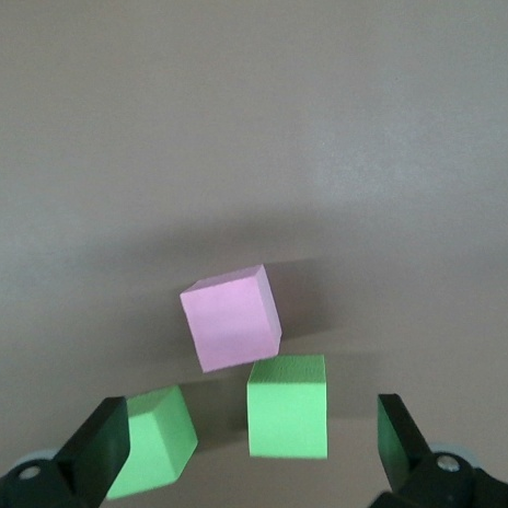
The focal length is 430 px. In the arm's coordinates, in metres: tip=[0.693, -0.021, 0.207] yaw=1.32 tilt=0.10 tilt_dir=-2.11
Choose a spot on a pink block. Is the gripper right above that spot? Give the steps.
Pink block: pixel (229, 308)
Going straight down, the gripper lands at: (290, 294)
Offset right in the picture ~ -0.042 m
Offset up in the picture ~ 0.000 m
Picture right, in the arm's axes = (cos(yaw), sin(yaw)) = (cos(1.32), sin(1.32)) = (0.248, 0.969)
Picture up, in the arm's axes = (-sin(yaw), cos(yaw)) = (-0.969, 0.248)
Move = offset right * picture right + offset up * picture up = -0.042 * (0.248, 0.969) + 0.000 * (-0.969, 0.248) = (-0.010, -0.041) m
Goal = tip + move = (0.693, -0.021) + (-0.010, -0.041) = (0.683, -0.062) m
Distance to move = sqrt((-0.010)**2 + (-0.041)**2) = 0.042 m
Lined up (within 0.02 m)? 0.042 >= 0.02, so no
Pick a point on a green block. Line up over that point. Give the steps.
Green block: pixel (287, 393)
Going straight down, the gripper lands at: (290, 294)
Offset right in the picture ~ 0.000 m
Offset up in the picture ~ -0.065 m
Picture right, in the arm's axes = (cos(yaw), sin(yaw)) = (cos(1.32), sin(1.32)) = (0.248, 0.969)
Picture up, in the arm's axes = (-sin(yaw), cos(yaw)) = (-0.969, 0.248)
Move = offset right * picture right + offset up * picture up = 0.000 * (0.248, 0.969) + (-0.065) * (-0.969, 0.248) = (0.063, -0.016) m
Goal = tip + move = (0.693, -0.021) + (0.063, -0.016) = (0.756, -0.037) m
Distance to move = sqrt(0.063**2 + (-0.016)**2) = 0.065 m
Lined up before the move (within 0.02 m)? 0.065 >= 0.02, so no
